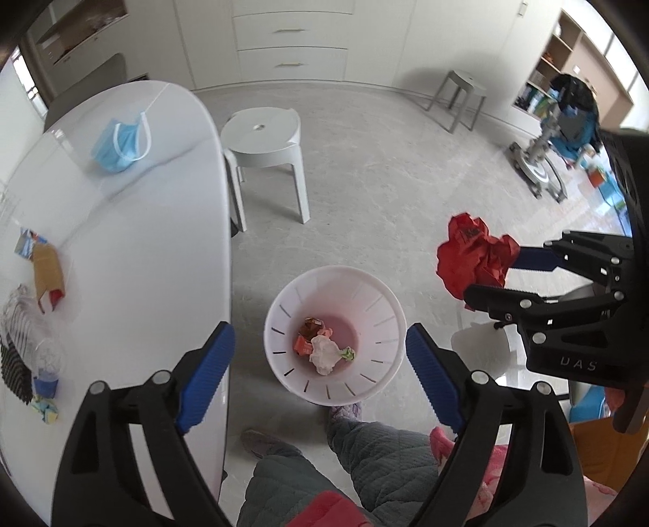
Query: The white slotted waste bin at column 335, row 337 is how far from the camera?
Result: 0.641 metres
Query: How far away from the viewer does the white stool at column 266, row 150 sit?
Result: 0.682 metres
Query: Can you tell me whether point column 271, row 202 or the crumpled white tissue at column 323, row 353 is closer to the camera?
Result: the crumpled white tissue at column 323, row 353
Query: Tell me the distance between the camera and point column 408, row 241.
Result: 1.068 metres
Query: For this photo, is the white table at column 134, row 251 or point column 407, row 239 closer to the camera?
Result: the white table at column 134, row 251
Query: Which one is deeper in the image, point column 415, row 270 or point column 232, row 96?
Result: point column 232, row 96
